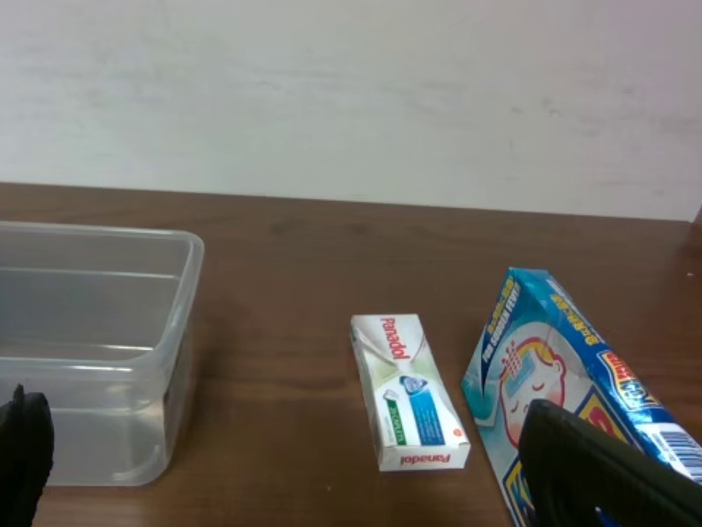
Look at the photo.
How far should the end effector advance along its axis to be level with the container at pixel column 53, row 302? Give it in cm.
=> 22.1 centimetres
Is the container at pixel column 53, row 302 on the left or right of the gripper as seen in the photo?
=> Left
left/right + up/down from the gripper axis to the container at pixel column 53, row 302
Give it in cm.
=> 16.7 centimetres to the left; 9.5 centimetres down
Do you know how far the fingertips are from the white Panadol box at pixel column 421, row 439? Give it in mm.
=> 204 millimetres
